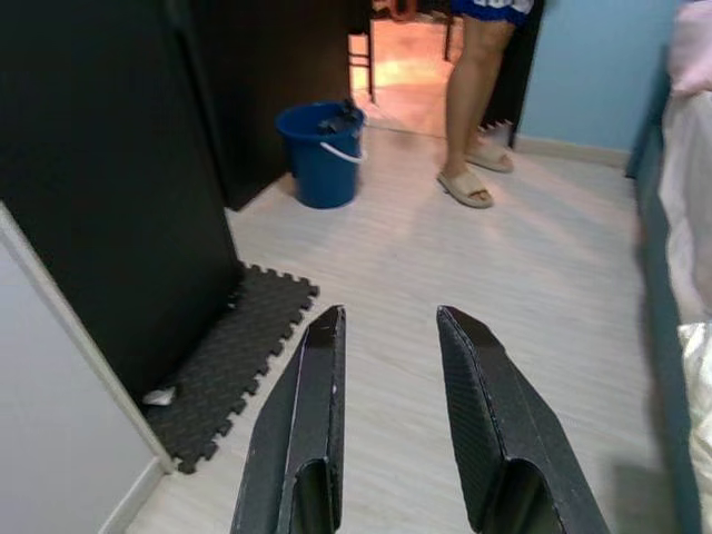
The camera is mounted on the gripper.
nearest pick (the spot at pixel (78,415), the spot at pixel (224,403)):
the spot at pixel (78,415)
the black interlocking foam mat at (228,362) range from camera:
1.070 m
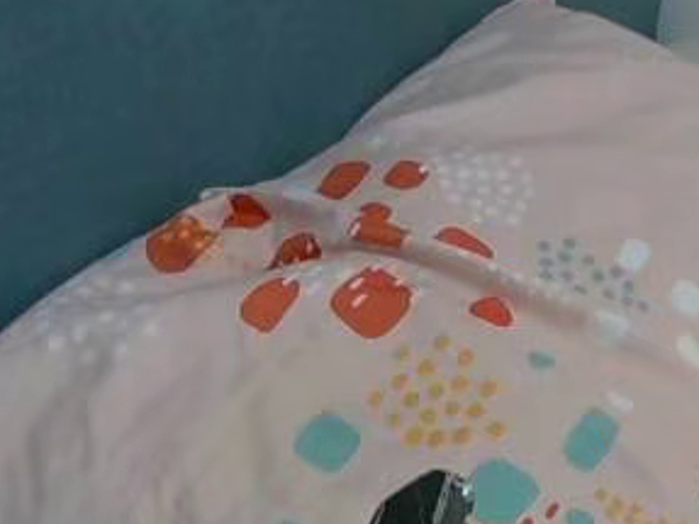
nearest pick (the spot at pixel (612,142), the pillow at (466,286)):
the pillow at (466,286)
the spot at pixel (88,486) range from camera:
0.406 m
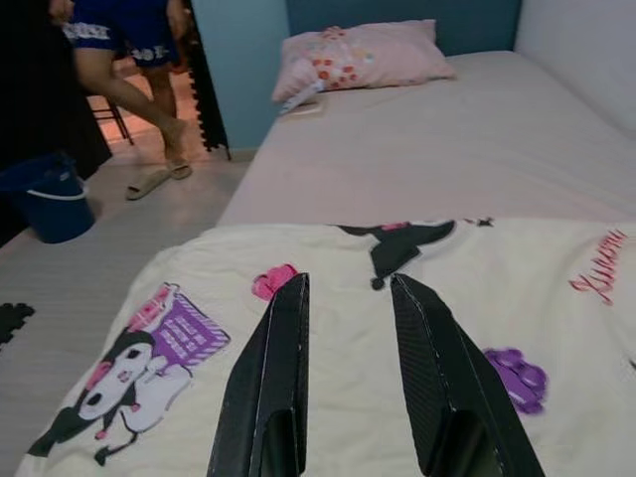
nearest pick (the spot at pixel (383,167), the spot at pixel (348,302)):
the spot at pixel (348,302)
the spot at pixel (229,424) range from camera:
0.067 m
